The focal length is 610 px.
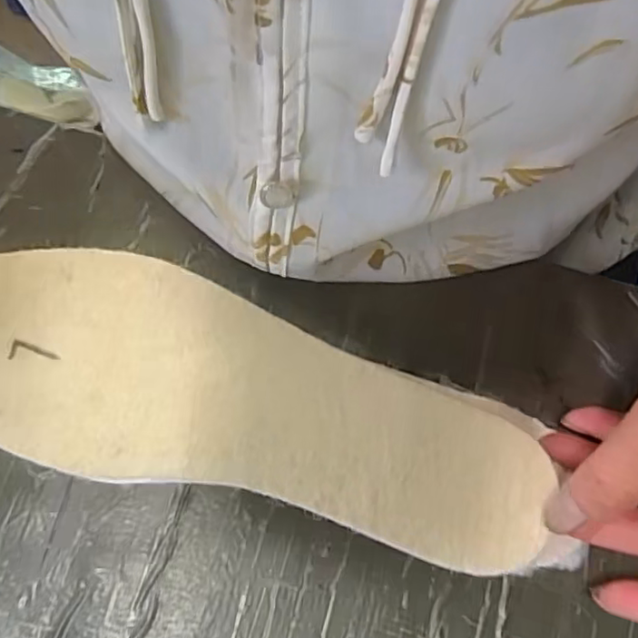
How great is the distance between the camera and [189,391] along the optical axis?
0.854ft

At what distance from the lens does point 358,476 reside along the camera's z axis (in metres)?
0.253

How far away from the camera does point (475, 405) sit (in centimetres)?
26.5

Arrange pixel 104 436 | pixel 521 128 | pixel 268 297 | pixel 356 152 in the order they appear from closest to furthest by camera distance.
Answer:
pixel 521 128
pixel 356 152
pixel 104 436
pixel 268 297

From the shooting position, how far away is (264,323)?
0.270m

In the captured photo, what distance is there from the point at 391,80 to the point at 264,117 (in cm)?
5.0

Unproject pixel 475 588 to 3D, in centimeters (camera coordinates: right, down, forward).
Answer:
(6.7, 11.6, 25.9)

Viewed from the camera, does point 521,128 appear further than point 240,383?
No

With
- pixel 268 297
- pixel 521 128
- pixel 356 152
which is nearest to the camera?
pixel 521 128

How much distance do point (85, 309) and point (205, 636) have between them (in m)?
0.150

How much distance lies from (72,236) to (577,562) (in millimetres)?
280

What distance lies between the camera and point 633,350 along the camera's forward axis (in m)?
0.301

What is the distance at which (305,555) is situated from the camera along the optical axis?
26.0cm

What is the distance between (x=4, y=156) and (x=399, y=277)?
0.214 metres

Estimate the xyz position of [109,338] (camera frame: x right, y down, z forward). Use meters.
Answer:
(-0.093, 0.009, 0.266)

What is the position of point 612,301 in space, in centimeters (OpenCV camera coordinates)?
(14.5, -0.8, 30.6)

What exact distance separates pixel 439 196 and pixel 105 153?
18.6cm

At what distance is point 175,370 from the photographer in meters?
0.262

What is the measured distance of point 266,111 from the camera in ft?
0.714

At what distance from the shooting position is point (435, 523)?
0.810 ft

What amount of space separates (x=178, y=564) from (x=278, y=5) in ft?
0.710

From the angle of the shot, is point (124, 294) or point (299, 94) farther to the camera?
point (124, 294)

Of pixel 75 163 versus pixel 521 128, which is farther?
pixel 75 163
